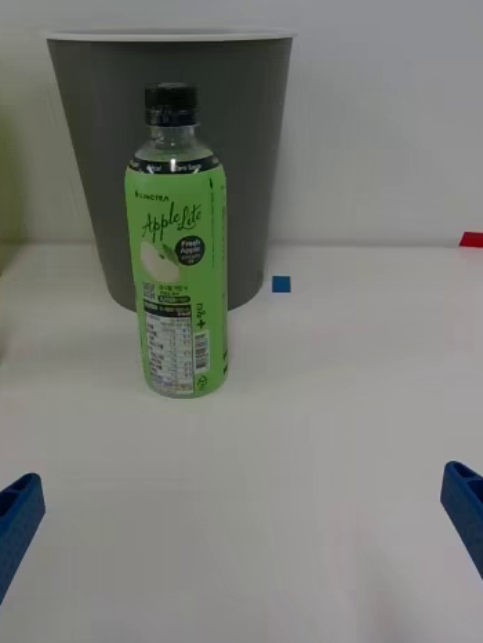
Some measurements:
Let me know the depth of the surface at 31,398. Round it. 39 centimetres
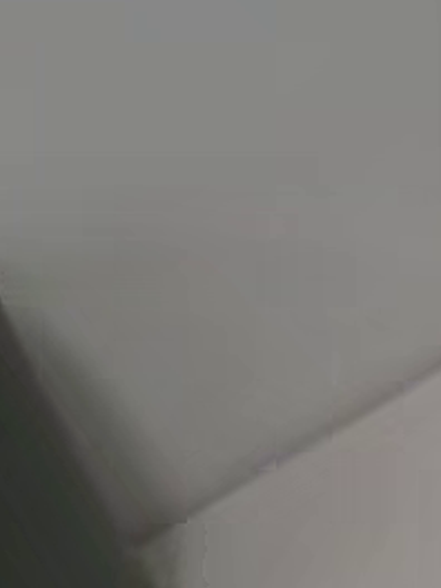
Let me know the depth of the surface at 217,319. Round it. 53 centimetres
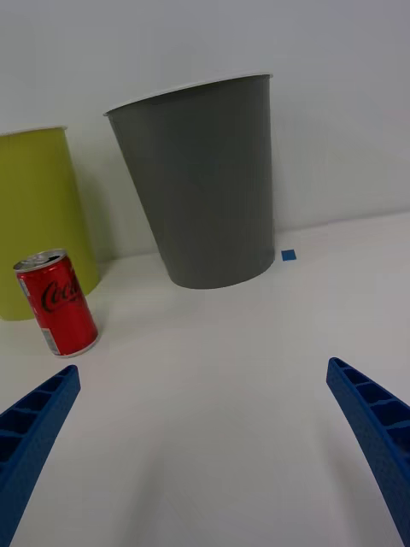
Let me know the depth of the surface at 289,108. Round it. 49 centimetres
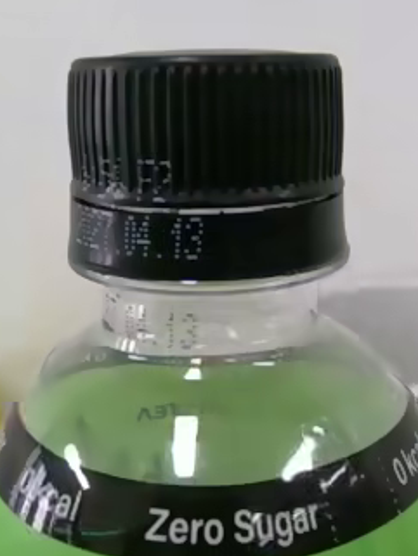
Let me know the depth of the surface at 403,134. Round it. 38 centimetres
